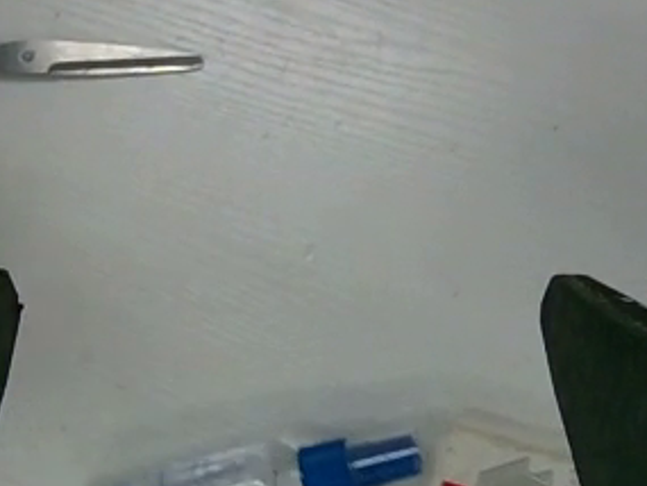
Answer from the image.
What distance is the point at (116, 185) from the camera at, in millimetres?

340 mm.

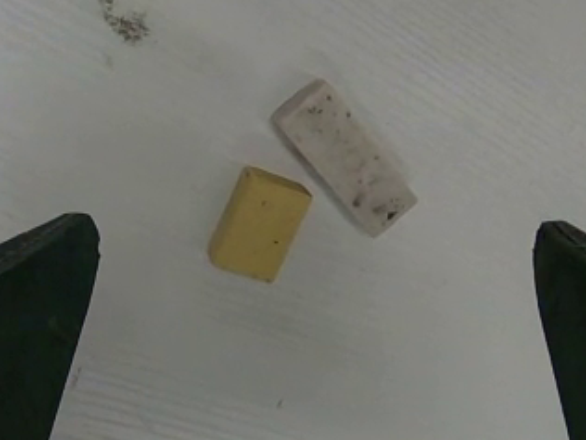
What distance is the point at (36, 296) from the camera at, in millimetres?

126 mm.

